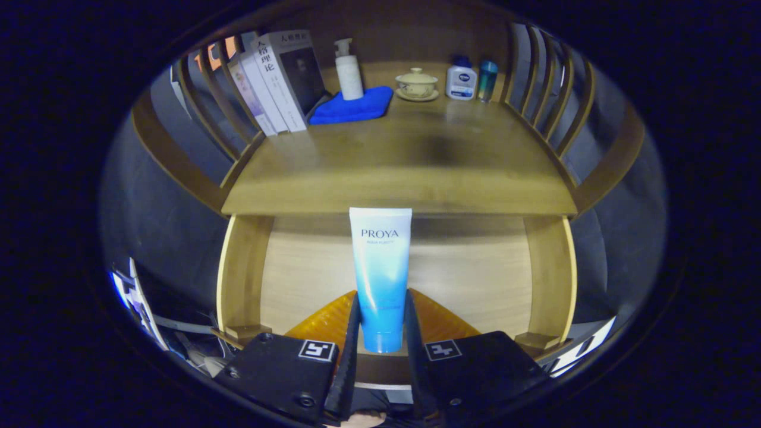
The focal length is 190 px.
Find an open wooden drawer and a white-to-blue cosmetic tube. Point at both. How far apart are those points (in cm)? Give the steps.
Open wooden drawer: pixel (464, 279), depth: about 26.2 cm
White-to-blue cosmetic tube: pixel (381, 274), depth: about 11.1 cm
Offset across the image: about 14.1 cm
Depth offset = 26.2 - 11.1 = 15.1 cm
Total distance = sqrt(offset across the image^2 + depth offset^2) = sqrt(14.1^2 + 15.1^2) = 20.7 cm
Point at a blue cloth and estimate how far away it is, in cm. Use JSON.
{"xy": [354, 106], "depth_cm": 29.1}
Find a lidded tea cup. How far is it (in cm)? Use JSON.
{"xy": [416, 83], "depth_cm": 26.4}
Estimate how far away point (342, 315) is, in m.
0.099
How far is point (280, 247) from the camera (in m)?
0.317
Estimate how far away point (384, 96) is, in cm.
30.9
